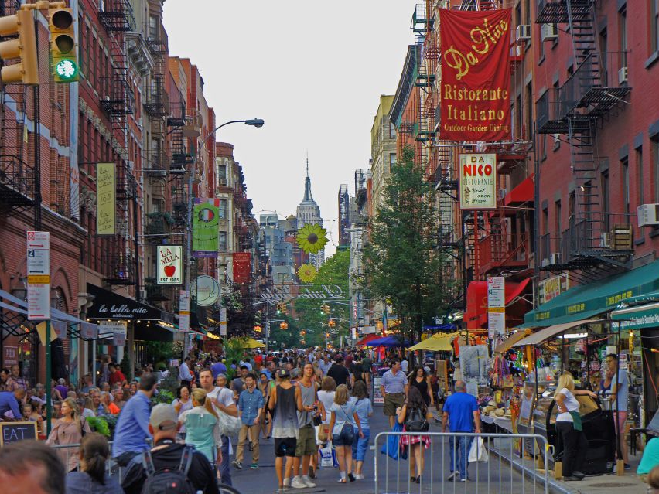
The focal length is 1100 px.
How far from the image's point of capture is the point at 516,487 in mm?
16428

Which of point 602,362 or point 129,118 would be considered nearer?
point 602,362

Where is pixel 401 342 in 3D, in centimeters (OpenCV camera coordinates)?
(363, 487, 5597)

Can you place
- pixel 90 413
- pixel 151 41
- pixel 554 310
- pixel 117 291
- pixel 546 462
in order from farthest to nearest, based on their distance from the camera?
pixel 151 41, pixel 117 291, pixel 554 310, pixel 90 413, pixel 546 462

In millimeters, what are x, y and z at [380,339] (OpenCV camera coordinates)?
(2629, 4817, 57210)

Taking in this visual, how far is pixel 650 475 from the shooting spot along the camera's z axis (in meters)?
6.23

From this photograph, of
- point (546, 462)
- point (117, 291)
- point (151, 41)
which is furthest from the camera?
point (151, 41)

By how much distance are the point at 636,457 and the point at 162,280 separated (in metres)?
29.2

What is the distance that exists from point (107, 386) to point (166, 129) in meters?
41.6

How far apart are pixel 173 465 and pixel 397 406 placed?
1533 centimetres

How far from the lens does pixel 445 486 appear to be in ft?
54.7

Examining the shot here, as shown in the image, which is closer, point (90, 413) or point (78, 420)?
point (78, 420)

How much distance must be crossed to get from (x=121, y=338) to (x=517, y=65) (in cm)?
1707

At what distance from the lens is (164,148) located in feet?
208

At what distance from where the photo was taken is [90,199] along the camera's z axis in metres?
40.9

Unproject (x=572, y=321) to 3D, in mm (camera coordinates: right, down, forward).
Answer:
(4567, 1409, 20723)

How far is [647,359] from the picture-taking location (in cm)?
2308

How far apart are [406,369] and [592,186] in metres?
20.4

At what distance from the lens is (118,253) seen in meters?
47.3

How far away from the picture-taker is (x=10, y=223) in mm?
27564

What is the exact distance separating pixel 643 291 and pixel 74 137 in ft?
77.0

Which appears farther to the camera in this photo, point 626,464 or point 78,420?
point 626,464

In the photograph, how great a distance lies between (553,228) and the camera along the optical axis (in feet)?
109
